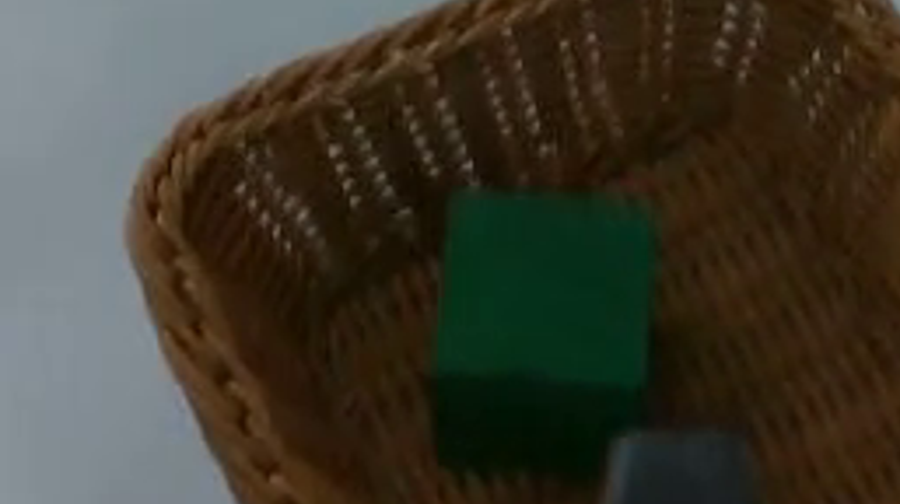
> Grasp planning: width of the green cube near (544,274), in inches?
1.8
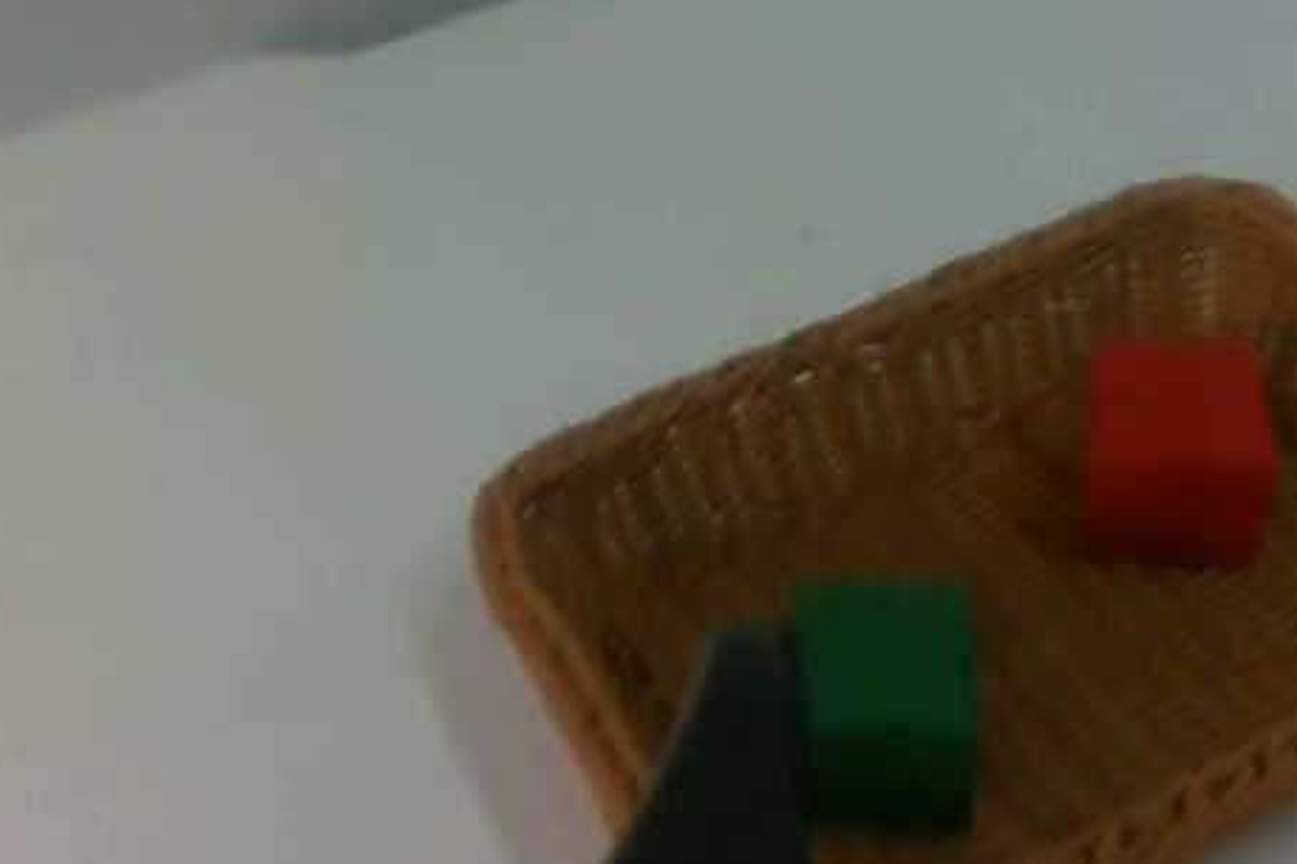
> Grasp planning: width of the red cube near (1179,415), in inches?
2.0
